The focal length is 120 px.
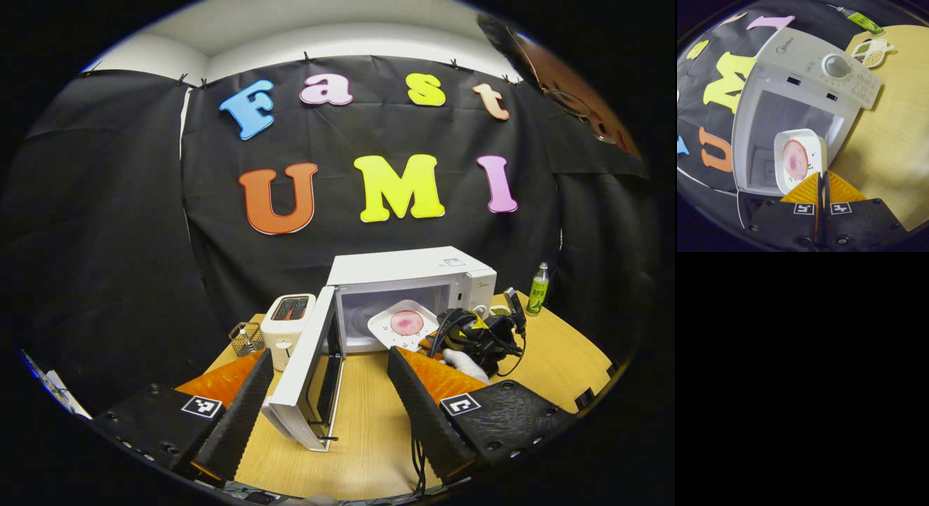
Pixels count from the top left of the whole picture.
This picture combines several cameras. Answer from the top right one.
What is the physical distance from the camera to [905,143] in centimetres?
12.5

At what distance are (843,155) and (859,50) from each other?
418 millimetres

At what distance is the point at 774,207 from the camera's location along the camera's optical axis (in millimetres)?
58

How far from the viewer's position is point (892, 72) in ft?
0.553

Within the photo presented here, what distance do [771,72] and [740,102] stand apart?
7.3cm

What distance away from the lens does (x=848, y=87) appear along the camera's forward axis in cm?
16.6

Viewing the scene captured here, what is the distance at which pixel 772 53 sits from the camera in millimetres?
117

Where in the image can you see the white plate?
(816, 148)

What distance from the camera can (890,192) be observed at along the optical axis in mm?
114

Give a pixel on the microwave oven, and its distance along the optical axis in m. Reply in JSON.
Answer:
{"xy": [804, 87], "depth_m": 0.180}

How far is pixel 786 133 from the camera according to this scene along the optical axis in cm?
23.9

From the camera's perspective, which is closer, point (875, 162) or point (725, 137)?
point (875, 162)

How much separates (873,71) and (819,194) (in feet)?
1.100

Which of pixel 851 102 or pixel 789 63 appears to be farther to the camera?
pixel 851 102

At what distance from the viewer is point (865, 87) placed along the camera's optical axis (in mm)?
174

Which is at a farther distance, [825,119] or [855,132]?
[825,119]

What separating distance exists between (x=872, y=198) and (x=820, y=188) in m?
0.146

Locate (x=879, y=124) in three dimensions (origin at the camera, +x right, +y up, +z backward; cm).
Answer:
(15.4, 0.5, -18.9)

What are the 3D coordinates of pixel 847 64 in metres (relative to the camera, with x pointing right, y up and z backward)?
(0.069, 0.118, -0.147)
